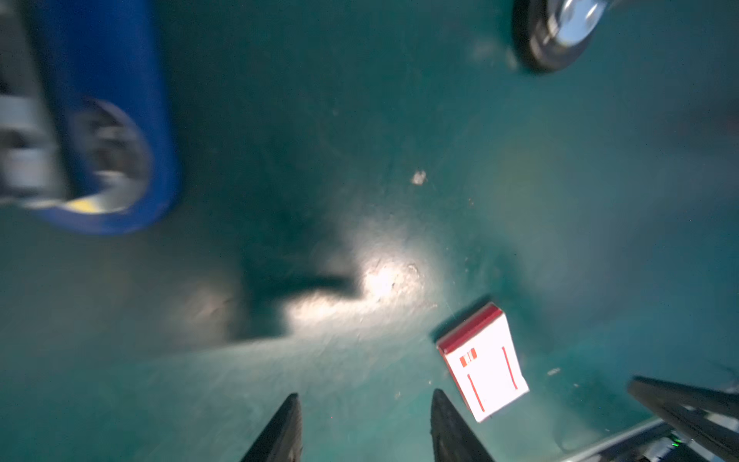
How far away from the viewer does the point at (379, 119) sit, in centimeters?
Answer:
Looks like 9.8 cm.
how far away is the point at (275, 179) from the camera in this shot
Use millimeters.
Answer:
The camera is 94 mm from the point at (275, 179).
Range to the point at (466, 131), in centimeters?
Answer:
Approximately 11.1 cm.
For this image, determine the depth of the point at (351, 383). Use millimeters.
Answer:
Roughly 141 mm.
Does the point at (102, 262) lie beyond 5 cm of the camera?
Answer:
yes
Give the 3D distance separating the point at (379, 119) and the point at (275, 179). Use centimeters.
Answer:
Close to 4.4 cm.
